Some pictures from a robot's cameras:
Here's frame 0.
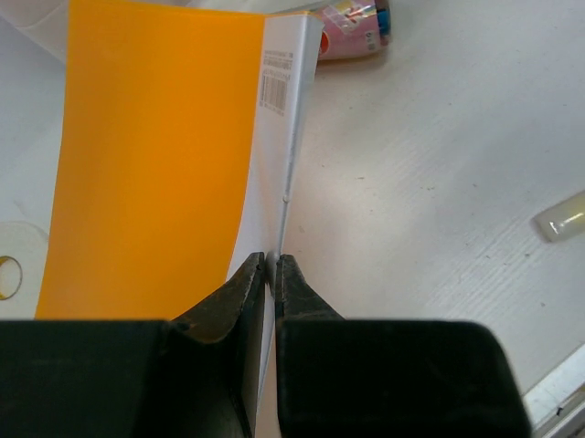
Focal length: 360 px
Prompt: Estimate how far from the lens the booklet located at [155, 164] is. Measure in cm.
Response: approximately 21.3 centimeters

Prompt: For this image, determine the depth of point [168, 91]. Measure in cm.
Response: approximately 20.4 centimeters

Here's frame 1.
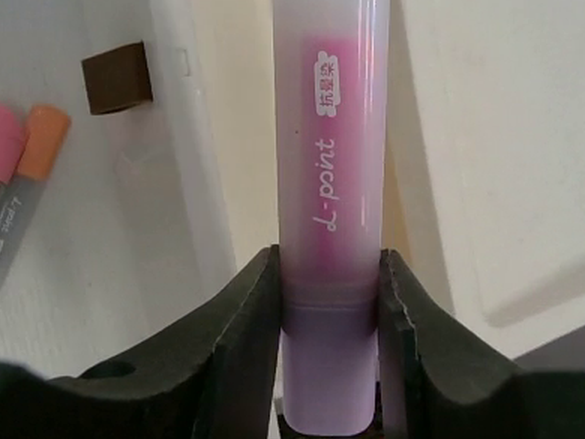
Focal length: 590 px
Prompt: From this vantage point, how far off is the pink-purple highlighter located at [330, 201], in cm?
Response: approximately 12.8 centimeters

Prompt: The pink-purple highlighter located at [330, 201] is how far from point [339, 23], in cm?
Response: approximately 3.8 centimeters

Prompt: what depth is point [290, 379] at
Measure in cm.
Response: approximately 14.7 centimeters

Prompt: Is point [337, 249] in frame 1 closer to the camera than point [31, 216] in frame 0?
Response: yes

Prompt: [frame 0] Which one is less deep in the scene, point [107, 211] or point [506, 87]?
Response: point [107, 211]

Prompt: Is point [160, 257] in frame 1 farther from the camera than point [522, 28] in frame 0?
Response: no

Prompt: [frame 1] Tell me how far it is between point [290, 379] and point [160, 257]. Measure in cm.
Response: approximately 9.9 centimeters

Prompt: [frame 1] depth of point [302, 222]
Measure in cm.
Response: approximately 13.1 centimeters

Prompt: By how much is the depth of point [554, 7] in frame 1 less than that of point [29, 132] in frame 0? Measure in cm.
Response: 9.2 centimeters

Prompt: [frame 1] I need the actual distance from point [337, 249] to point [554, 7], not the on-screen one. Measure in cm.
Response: approximately 22.0 centimeters

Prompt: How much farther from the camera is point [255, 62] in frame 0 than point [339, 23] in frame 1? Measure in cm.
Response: 7.3 centimeters

